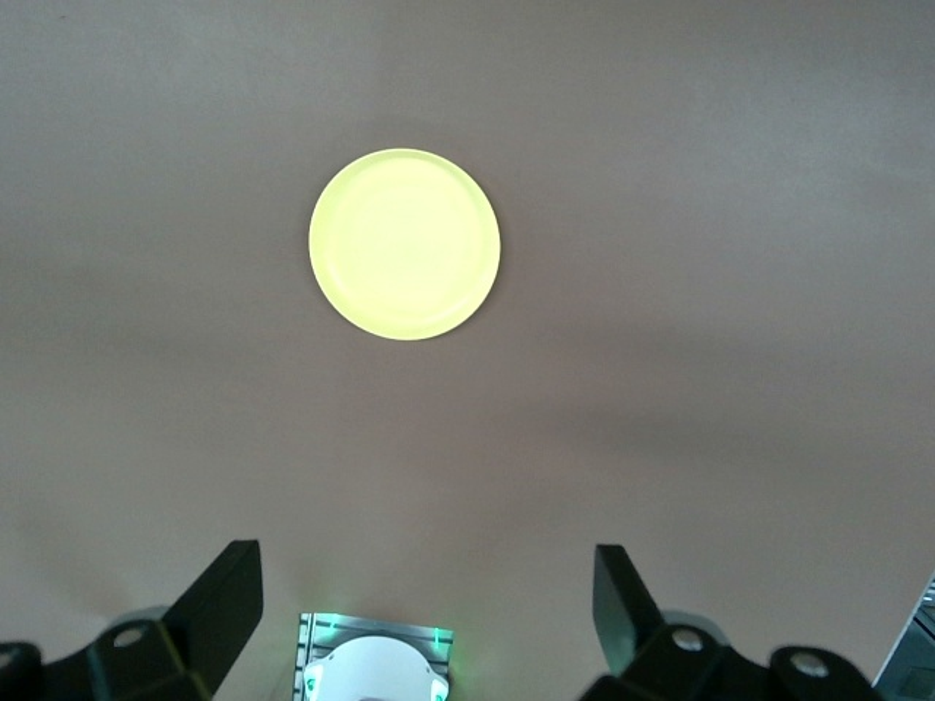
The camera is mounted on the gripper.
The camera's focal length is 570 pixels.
In the plane at right angles to the fingers, the tool must move to align with the yellow plate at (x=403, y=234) by 2.0 inches to the left and 5.1 inches up.
Moving straight along its axis, the tool tip reaches the level of the yellow plate after 16.4 inches.
